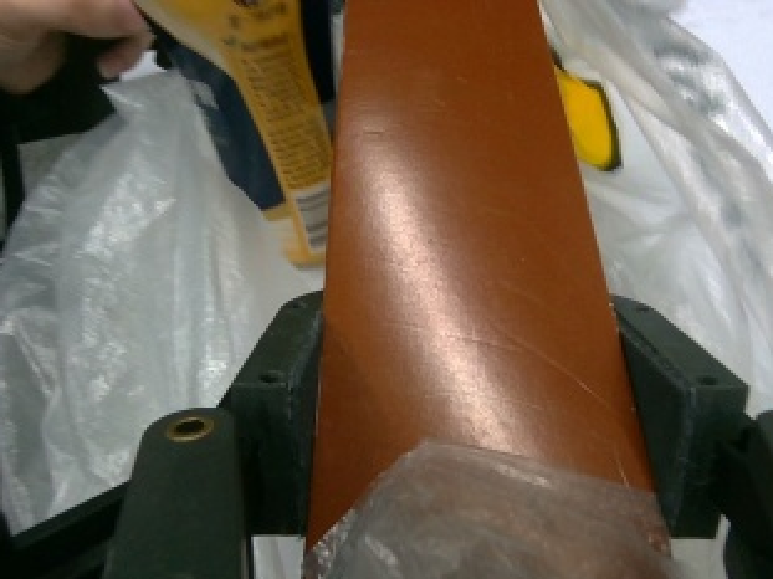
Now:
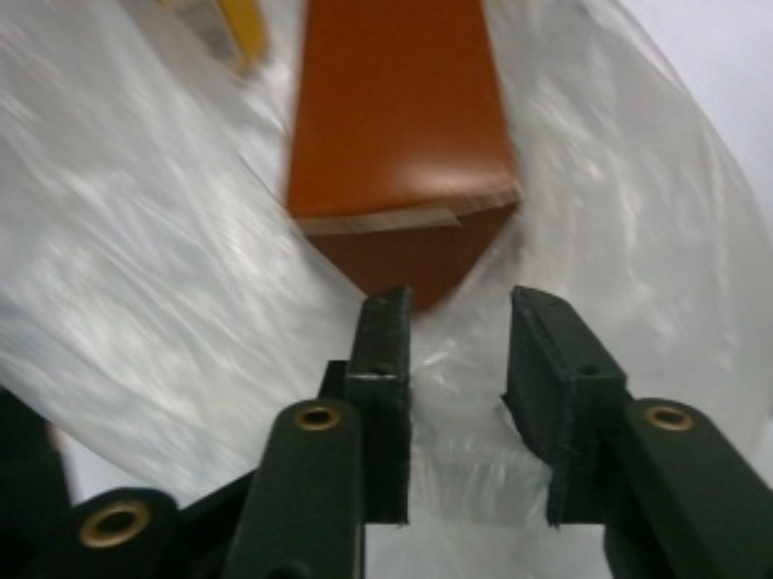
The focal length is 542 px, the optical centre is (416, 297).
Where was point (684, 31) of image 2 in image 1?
out of view
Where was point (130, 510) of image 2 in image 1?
on the gripper
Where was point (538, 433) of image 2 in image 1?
on the gripper
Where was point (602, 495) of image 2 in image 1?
on the gripper
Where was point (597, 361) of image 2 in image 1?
on the gripper
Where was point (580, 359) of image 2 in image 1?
on the gripper
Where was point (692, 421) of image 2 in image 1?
on the gripper
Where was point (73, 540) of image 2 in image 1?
on the gripper
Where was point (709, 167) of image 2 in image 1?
out of view
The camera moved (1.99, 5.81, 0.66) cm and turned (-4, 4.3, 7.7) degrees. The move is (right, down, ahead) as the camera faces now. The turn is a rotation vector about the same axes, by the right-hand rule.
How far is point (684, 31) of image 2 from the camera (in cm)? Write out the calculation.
Match in image 1: out of view, so can't triangulate
Estimated depth ≈ 20.9 cm
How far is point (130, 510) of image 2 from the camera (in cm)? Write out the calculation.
Match in image 1: it moves with the camera, so can't triangulate
Estimated depth ≈ 5.9 cm
